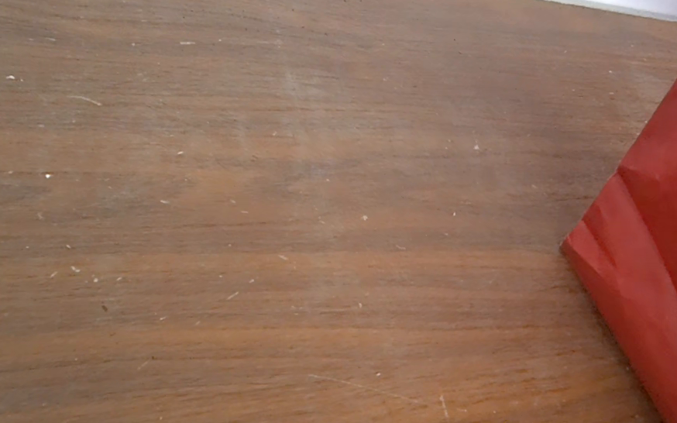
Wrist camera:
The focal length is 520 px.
[request] Which is at a greater distance from the camera, the point at (312, 157) or the point at (262, 378)? Answer in a sentence.
[reply] It's the point at (312, 157).
[request] Which is at a greater distance from the camera, the point at (185, 190) or the point at (32, 401)? Answer in a sentence.
[reply] The point at (185, 190) is farther.
[request] From the camera, how far is the point at (548, 8)? Use centimeters. Answer in a sentence.
[reply] The camera is 41.2 cm from the point at (548, 8).
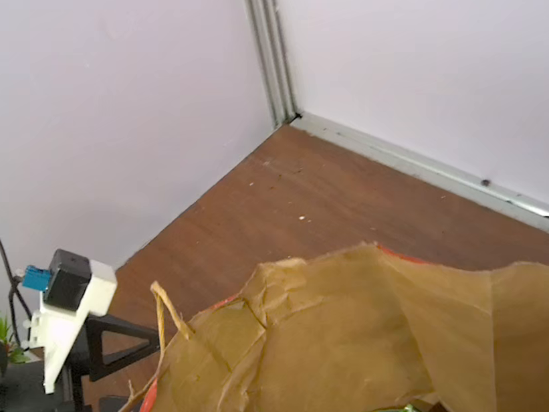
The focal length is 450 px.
[request] Which is at a greater distance from the camera, the point at (132, 235) or the point at (393, 29)? Answer in a sentence.
[reply] It's the point at (132, 235).
[request] Which is at a greater distance from the camera, the point at (375, 199) or the point at (527, 239)? Answer in a sentence.
[reply] The point at (375, 199) is farther.
[request] From the camera, how far is the point at (344, 211)? Use centimeters. Answer in a sentence.
[reply] The camera is 63.1 cm from the point at (344, 211).
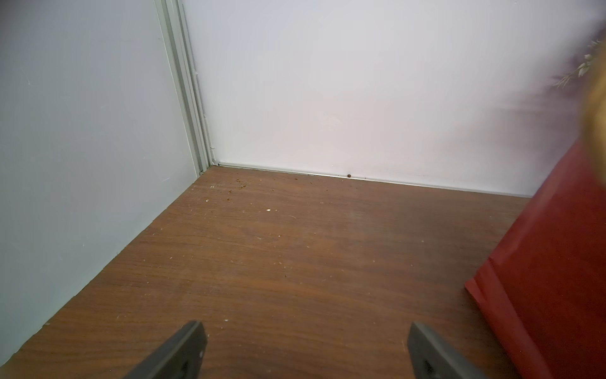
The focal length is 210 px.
[request] Which is at a greater distance from the camera, the point at (267, 322) or the point at (406, 198)? Answer in a sentence.
[reply] It's the point at (406, 198).
[request] Which is at a greater distance from the camera, the point at (222, 39) or the point at (481, 332)? Answer in a sentence.
[reply] The point at (222, 39) is farther.
[request] From the camera, how far is the point at (291, 190)? Use centimeters. Answer in a sentence.
[reply] The camera is 38.2 cm from the point at (291, 190).
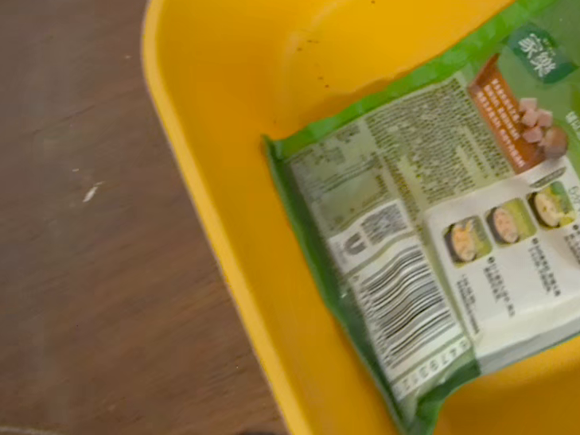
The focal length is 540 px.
[request] Which is at a greater distance from the camera, the point at (347, 425) or the point at (336, 154)? Answer in a sentence.
[reply] It's the point at (336, 154).
[request] Which is at a greater distance from the camera, the point at (257, 58) or the point at (276, 214)? Answer in a sentence.
[reply] The point at (257, 58) is farther.
[request] From the camera, how far is the point at (422, 125)? Use centimeters. Answer in a sentence.
[reply] The camera is 22.6 cm from the point at (422, 125).
